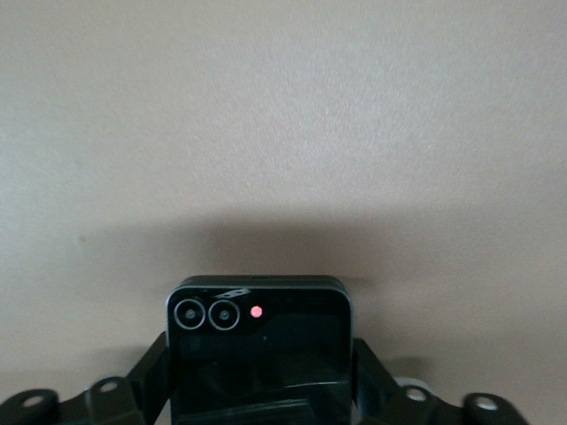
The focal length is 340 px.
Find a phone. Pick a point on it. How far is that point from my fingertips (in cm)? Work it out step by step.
Where the fingertips would meet: pixel (264, 346), depth ≈ 16.4 cm
Phone: pixel (260, 344), depth ≈ 13.0 cm
Ahead = object depth − fingertip depth = 13.0 − 16.4 = -3.4 cm
Right of the fingertips ≈ 0.1 cm
Down from the fingertips ≈ -1.3 cm
Distance = √(ahead² + right² + down²) = √((-3.4)² + 0.1² + (-1.3)²) = 3.6 cm
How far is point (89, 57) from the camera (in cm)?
13.8
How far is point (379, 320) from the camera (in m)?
0.14
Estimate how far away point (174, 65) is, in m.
0.14
